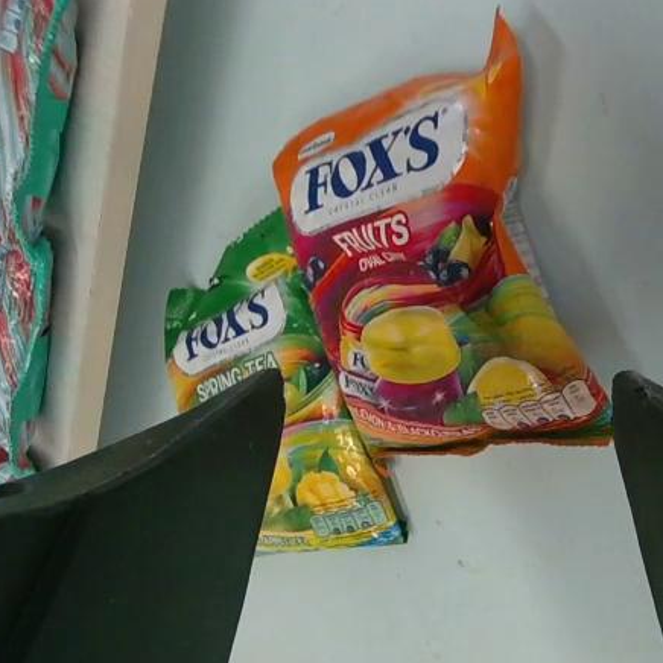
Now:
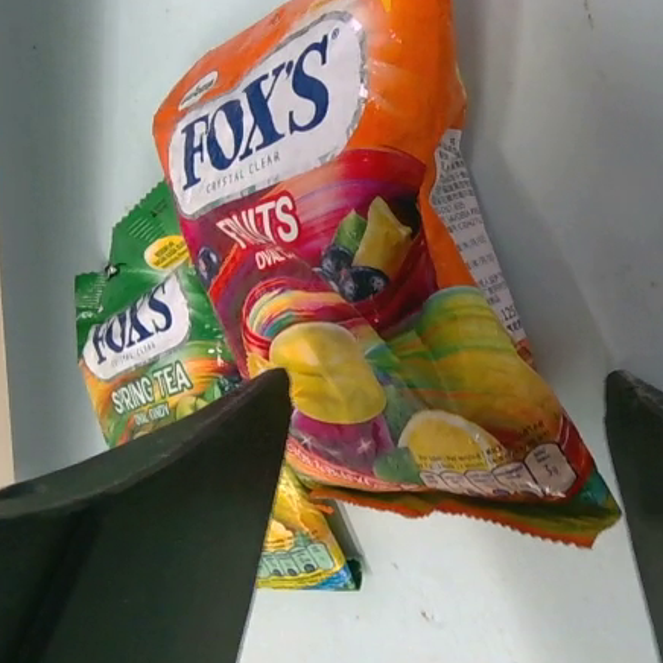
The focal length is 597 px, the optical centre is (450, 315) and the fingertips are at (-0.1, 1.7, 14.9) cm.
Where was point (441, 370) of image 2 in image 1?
[504, 332]
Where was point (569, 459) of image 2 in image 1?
[592, 393]
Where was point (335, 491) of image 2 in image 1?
[397, 451]
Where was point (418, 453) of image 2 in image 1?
[484, 395]
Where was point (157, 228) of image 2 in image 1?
[262, 247]
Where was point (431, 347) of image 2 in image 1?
[496, 318]
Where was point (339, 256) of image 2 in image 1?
[439, 253]
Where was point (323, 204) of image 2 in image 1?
[429, 219]
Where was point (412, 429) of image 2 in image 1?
[482, 375]
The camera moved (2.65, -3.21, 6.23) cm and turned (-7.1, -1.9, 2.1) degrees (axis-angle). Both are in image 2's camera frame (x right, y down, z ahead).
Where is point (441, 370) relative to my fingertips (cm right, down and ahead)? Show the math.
In image 1: (504, 332)
Lens distortion: small
With the camera's turn undone = (504, 332) rotated by (7.1, 1.9, -2.1) degrees = (524, 255)
Disparity in y = 255 − 370 = -115 px
Pixels from centre = 255 − 315 = -60 px
Depth = (focal length × move down − pixels from centre × move ahead) ÷ disparity = (597 × (-3.21) − (-60) × 6.23) ÷ (-115) = (-1916.37 − (-373.8)) ÷ (-115) = -1542.57 ÷ (-115) = 13.4 cm
Right of the camera = (x − centre x) × depth ÷ focal length = (441 − 450) × 13.4 ÷ 597 = -0.2 cm
Down from the camera = (y − centre y) × depth ÷ focal length = (370 − 315) × 13.4 ÷ 597 = 1.2 cm
Offset = (right, down, depth) − fingertips = (-0.2, 1.2, 13.4) − (-0.1, 1.7, 14.9) = (-0.1, -0.5, -1.5) cm
Between the fingers? maybe
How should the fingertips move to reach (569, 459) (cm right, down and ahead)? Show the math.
In image 1: (592, 393)
Lens distortion: small
With the camera's turn undone = (592, 393) rotated by (7.1, 1.9, -2.1) degrees = (613, 313)
Disparity in y = 313 − 459 = -146 px
Pixels from centre = 313 − 315 = -2 px
Depth = (focal length × move down − pixels from centre × move ahead) ÷ disparity = (597 × (-3.21) − (-2) × 6.23) ÷ (-146) = (-1916.37 − (-12.46)) ÷ (-146) = -1903.91 ÷ (-146) = 13.0 cm
Right of the camera = (x − centre x) × depth ÷ focal length = (569 − 450) × 13.0 ÷ 597 = 2.6 cm
Down from the camera = (y − centre y) × depth ÷ focal length = (459 − 315) × 13.0 ÷ 597 = 3.1 cm
Offset = (right, down, depth) − fingertips = (2.6, 3.1, 13.0) − (-0.1, 1.7, 14.9) = (2.7, 1.4, -1.9) cm
Between the fingers? maybe
